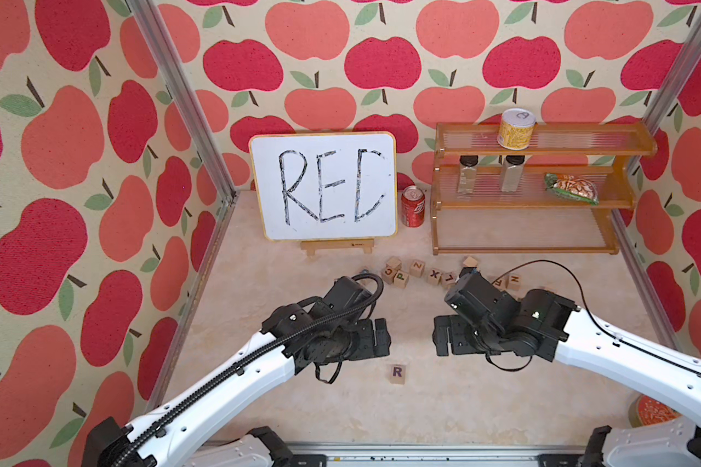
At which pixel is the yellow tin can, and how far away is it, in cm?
(514, 134), 88.3 cm
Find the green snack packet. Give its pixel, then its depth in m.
(581, 189), 0.952 m
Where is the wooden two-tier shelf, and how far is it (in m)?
(562, 194), 0.965 m
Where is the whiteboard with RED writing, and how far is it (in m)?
(315, 186), 0.992 m
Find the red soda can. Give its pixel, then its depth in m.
(413, 200), 1.070 m
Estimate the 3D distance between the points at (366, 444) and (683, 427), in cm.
55.1
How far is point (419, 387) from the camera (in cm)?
85.9
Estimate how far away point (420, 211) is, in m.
1.086
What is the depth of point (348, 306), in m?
0.598
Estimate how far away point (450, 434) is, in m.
0.804
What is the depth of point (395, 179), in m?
0.994
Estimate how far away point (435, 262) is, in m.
1.063
